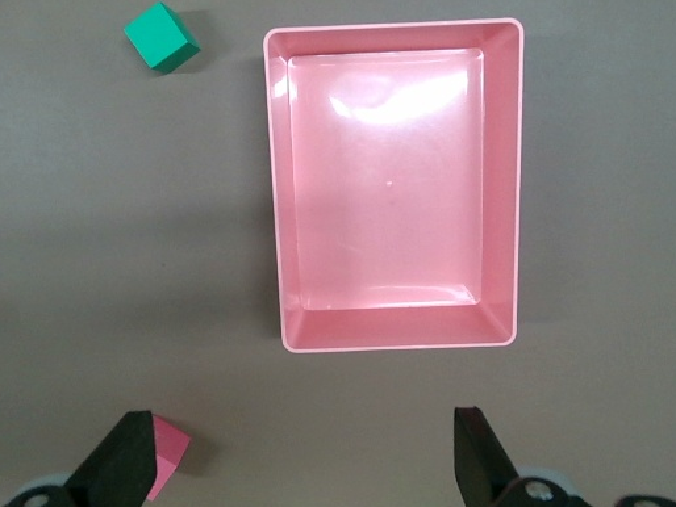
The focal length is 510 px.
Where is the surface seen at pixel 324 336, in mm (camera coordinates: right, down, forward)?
(-15, 90, 554)

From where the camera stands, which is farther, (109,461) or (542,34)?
(542,34)

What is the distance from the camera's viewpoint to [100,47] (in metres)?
0.56

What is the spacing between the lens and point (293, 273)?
58.6 cm

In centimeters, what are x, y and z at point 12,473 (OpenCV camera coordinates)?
(-43.6, 29.5, 68.9)

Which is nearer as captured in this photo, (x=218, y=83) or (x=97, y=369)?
(x=218, y=83)

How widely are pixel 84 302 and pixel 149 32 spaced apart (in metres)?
0.33

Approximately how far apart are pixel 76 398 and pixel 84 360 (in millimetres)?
56

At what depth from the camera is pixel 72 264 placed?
616mm

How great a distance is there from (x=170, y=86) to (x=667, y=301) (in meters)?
0.64

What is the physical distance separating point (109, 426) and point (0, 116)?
1.329ft

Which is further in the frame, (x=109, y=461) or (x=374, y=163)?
(x=374, y=163)

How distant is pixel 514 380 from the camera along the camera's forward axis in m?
0.64

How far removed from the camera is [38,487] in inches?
4.35

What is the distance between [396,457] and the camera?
0.67m

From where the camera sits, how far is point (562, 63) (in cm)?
55.0

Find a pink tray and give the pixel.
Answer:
(272,189)

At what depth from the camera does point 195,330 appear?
63.4cm
